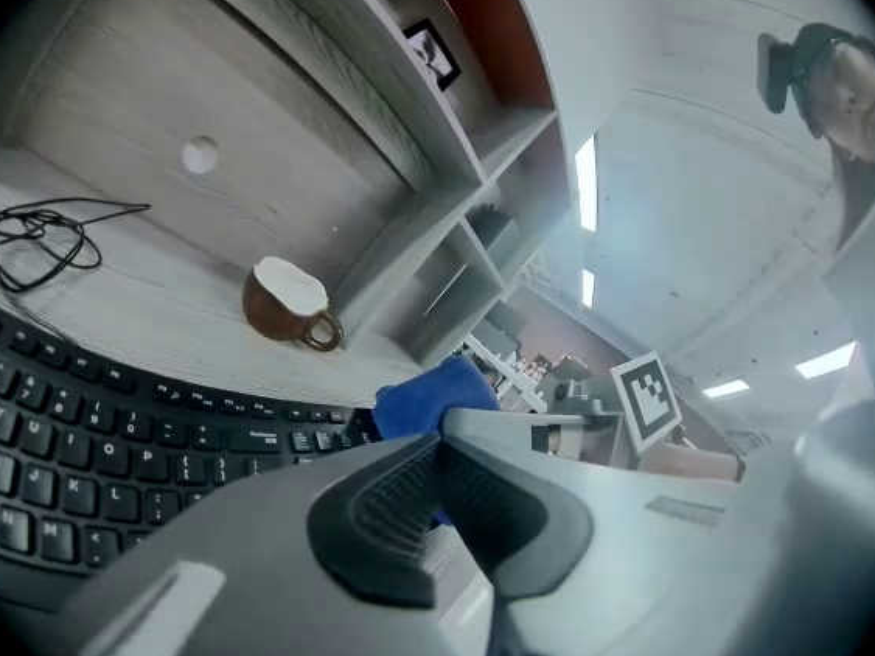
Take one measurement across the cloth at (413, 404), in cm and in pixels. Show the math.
Real size ≈ 9.7 cm
Opposite edges: (373, 419), (483, 379)
Size in pixels = √((483 − 373)² + (419 − 379)²) = 117 px
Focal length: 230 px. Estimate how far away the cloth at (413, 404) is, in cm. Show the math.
Distance from the camera = focal length × real size / size in pixels = 230 × 9.7 / 117 = 19.1 cm
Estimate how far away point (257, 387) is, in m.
0.173
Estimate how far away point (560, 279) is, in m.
4.631
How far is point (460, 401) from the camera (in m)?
0.179
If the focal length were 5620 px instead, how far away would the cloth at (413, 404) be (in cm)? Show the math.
Distance from the camera = focal length × real size / size in pixels = 5620 × 9.7 / 117 = 465.9 cm
